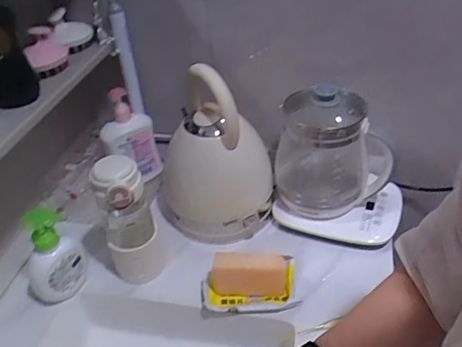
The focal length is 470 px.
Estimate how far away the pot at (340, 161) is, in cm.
75.3
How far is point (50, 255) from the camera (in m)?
0.654
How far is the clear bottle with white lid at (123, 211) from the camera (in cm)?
68.6
